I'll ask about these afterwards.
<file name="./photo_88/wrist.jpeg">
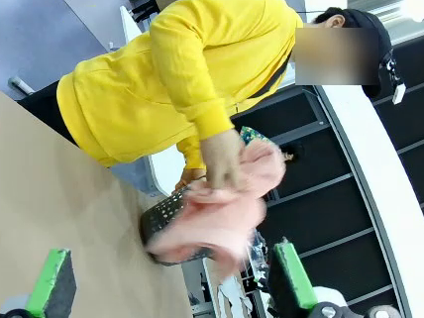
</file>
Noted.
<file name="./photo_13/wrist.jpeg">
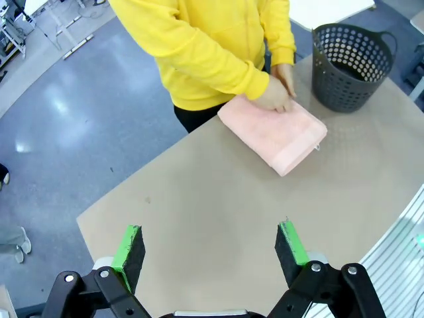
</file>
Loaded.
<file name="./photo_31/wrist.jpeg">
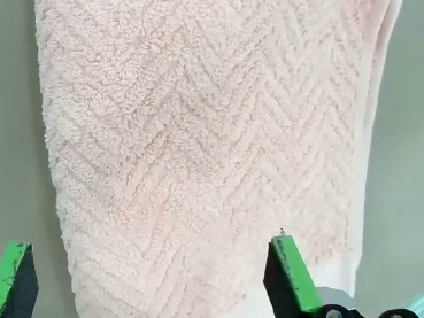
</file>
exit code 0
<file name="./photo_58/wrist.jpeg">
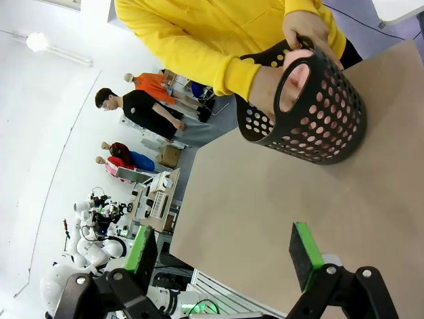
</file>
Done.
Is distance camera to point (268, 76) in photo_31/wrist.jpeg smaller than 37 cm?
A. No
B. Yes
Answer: B. Yes
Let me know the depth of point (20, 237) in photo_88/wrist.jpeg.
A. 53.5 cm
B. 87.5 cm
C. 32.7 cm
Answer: A. 53.5 cm
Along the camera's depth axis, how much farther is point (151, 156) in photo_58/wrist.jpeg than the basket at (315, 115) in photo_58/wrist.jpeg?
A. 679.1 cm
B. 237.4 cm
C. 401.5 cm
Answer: C. 401.5 cm
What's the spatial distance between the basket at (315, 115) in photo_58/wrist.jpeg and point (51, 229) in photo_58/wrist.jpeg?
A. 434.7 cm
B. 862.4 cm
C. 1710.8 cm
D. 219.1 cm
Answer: A. 434.7 cm
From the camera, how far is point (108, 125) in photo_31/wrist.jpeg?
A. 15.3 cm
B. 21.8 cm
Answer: A. 15.3 cm
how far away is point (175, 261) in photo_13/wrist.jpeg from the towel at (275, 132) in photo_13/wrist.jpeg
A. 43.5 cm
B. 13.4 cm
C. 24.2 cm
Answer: A. 43.5 cm
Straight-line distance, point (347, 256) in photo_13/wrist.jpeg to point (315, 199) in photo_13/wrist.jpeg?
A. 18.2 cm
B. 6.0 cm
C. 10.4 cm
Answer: A. 18.2 cm
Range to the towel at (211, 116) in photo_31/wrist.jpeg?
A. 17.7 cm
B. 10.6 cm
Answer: A. 17.7 cm
